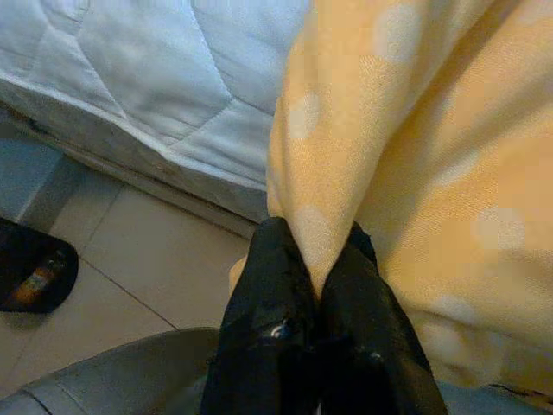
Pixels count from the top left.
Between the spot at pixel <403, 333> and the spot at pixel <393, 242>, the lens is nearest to the spot at pixel <403, 333>.
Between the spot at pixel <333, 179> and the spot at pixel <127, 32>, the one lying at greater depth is the spot at pixel <127, 32>.
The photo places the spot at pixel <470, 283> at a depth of 8.0 centimeters.
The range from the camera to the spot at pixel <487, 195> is 8.2 centimeters.
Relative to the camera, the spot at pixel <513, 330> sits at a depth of 8.0 centimeters.
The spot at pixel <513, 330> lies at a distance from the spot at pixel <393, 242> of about 3.2 centimeters.
